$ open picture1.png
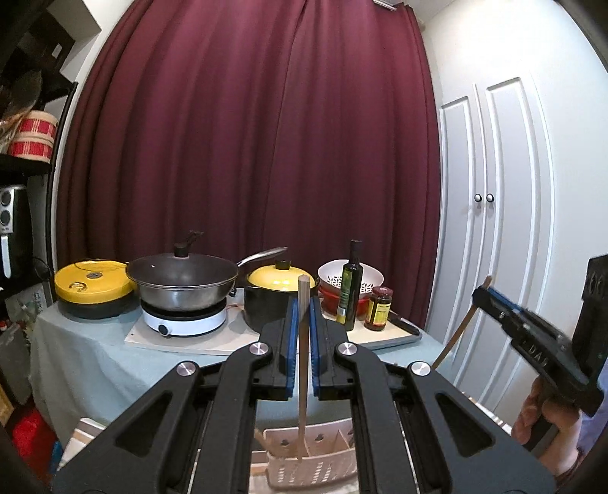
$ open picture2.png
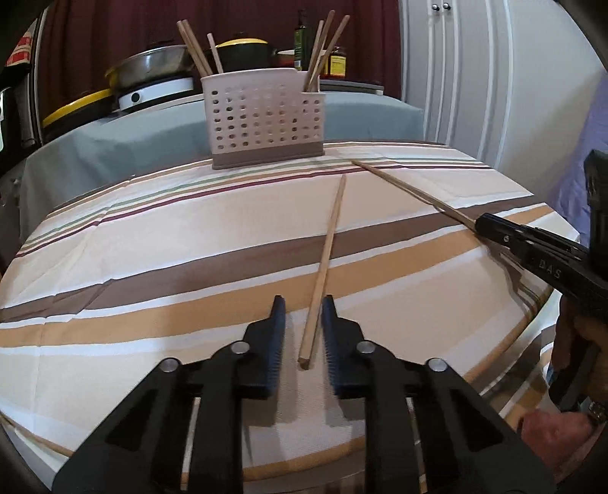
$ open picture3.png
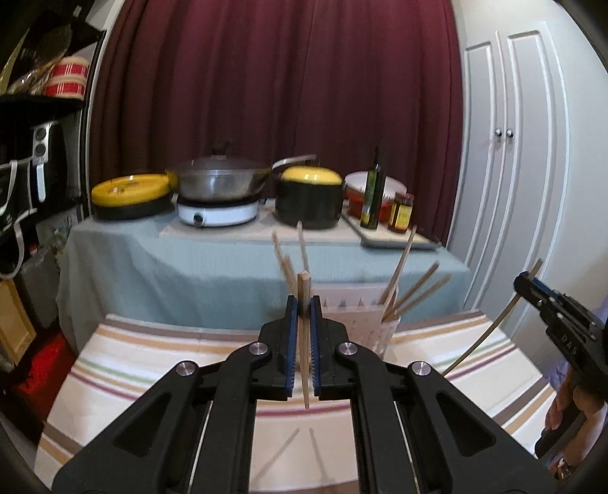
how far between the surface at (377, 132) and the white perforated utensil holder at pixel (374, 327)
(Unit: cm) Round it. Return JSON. {"estimate_cm": 90}
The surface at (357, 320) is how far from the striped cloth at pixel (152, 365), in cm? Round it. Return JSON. {"estimate_cm": 36}
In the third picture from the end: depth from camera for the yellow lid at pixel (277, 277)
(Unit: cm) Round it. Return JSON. {"estimate_cm": 60}
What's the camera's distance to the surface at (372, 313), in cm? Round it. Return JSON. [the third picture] {"estimate_cm": 33}
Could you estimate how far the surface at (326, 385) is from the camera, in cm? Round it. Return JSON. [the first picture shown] {"estimate_cm": 7}
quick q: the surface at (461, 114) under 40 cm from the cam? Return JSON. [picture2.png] {"estimate": false}
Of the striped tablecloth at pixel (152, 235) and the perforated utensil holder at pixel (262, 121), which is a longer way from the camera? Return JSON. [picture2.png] {"estimate": "perforated utensil holder"}
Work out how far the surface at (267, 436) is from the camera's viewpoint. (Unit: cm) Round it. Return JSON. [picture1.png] {"estimate_cm": 26}
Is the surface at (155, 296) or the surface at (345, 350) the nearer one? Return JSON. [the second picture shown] {"estimate": "surface at (345, 350)"}
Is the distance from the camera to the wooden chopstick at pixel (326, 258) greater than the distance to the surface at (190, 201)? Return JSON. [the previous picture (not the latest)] {"estimate": false}
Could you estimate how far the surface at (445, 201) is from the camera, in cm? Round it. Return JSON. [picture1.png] {"estimate_cm": 99}
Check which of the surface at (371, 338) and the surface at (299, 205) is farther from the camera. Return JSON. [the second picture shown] {"estimate": "surface at (299, 205)"}
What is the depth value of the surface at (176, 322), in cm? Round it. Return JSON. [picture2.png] {"estimate_cm": 12}
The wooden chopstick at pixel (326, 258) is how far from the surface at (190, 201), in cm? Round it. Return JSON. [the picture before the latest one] {"estimate_cm": 18}
